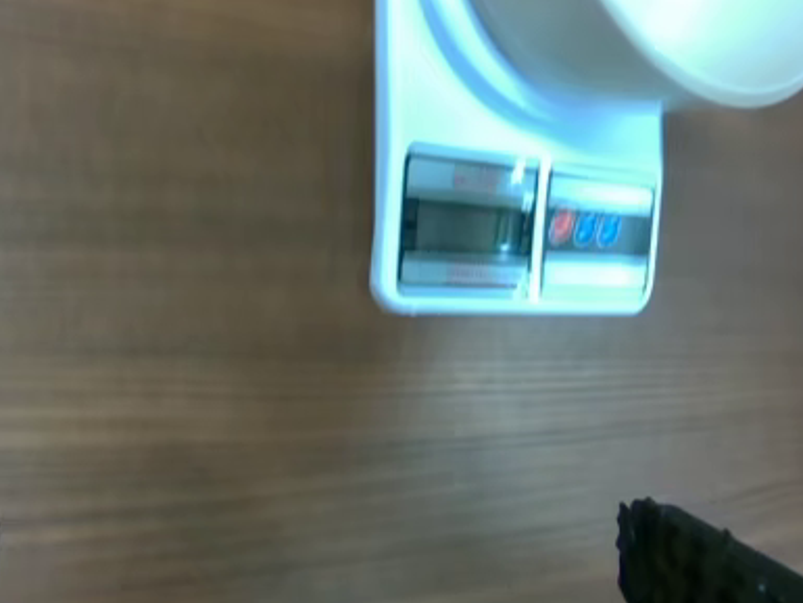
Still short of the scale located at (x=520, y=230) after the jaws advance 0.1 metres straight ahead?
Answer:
Yes
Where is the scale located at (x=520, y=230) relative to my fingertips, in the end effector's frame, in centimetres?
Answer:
8.3 to the right, 2.9 down, 19.7 forward
